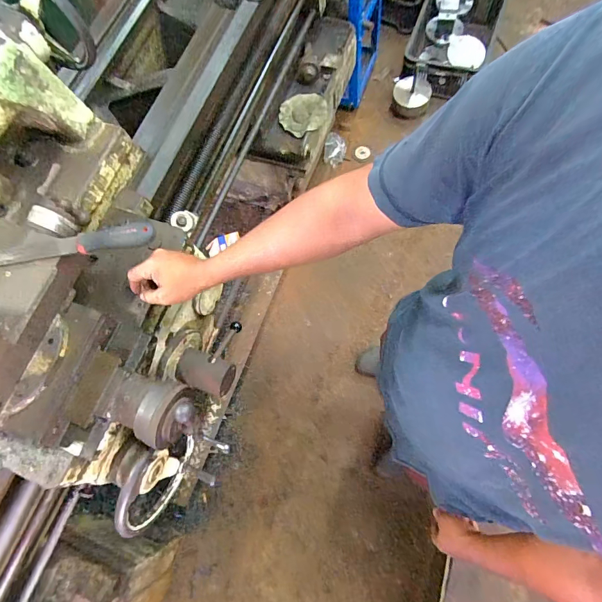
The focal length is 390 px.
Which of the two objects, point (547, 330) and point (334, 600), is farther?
point (334, 600)

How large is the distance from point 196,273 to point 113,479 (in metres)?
0.443

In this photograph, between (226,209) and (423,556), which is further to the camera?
(226,209)

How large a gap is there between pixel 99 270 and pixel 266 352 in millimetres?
944

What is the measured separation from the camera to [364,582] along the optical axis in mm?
1340

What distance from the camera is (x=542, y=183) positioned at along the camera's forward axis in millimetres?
256

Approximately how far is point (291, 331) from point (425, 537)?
0.890m

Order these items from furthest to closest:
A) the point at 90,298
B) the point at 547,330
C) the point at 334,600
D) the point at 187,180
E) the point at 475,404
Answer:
1. the point at 334,600
2. the point at 187,180
3. the point at 90,298
4. the point at 475,404
5. the point at 547,330

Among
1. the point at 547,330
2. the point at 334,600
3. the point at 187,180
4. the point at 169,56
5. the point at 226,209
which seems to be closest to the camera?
the point at 547,330

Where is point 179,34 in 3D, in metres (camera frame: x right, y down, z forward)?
(-0.363, -0.794, 1.159)

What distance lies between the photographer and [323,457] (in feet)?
4.809

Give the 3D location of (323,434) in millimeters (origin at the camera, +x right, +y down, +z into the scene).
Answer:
(87, 508, 1479)

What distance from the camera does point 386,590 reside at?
1.332 metres

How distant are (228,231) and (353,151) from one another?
683 mm

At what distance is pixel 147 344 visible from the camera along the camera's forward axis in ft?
2.168

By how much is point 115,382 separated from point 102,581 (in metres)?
0.700

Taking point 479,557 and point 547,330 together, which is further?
point 479,557

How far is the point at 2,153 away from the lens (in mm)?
746

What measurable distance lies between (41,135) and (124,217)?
226mm

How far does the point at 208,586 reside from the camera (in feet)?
4.381

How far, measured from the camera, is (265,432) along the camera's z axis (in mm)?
1482

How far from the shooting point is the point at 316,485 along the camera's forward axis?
1.444 m

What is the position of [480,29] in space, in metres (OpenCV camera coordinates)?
(0.817, -1.238, 1.767)
